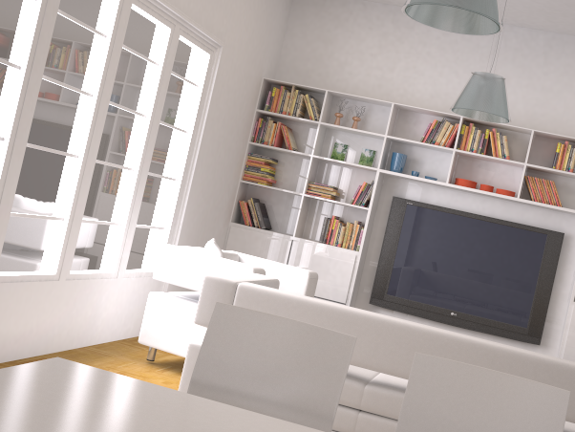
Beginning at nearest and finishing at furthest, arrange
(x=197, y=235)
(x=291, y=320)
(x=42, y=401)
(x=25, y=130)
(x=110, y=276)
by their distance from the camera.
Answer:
(x=42, y=401) < (x=291, y=320) < (x=25, y=130) < (x=110, y=276) < (x=197, y=235)

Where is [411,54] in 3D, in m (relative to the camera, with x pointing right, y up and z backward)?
(1.24, 1.61, -8.37)

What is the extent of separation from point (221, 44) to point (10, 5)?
2714 mm

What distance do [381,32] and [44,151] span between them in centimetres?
431

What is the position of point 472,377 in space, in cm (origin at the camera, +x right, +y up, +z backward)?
(56, -49, -255)

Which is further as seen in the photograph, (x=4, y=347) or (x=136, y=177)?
(x=136, y=177)

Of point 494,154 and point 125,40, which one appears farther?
point 494,154

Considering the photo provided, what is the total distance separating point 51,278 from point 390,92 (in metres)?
4.17

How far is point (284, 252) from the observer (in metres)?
8.23

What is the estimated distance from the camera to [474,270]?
793 centimetres

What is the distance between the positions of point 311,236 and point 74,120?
3488 mm

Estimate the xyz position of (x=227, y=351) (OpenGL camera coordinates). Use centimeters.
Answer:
(-19, -43, -271)

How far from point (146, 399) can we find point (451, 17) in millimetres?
2502

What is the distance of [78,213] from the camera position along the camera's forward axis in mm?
5656

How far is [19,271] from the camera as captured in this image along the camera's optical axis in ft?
17.2

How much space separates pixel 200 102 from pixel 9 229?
246 cm

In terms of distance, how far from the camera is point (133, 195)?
20.8 ft

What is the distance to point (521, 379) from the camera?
2.52 m

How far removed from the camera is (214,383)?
8.80 ft

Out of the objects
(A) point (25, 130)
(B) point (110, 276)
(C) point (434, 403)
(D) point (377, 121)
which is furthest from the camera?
(D) point (377, 121)

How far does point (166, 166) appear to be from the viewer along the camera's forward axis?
6879 millimetres

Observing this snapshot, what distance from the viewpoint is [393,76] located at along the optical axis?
8.41 meters

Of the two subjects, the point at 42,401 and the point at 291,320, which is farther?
the point at 291,320
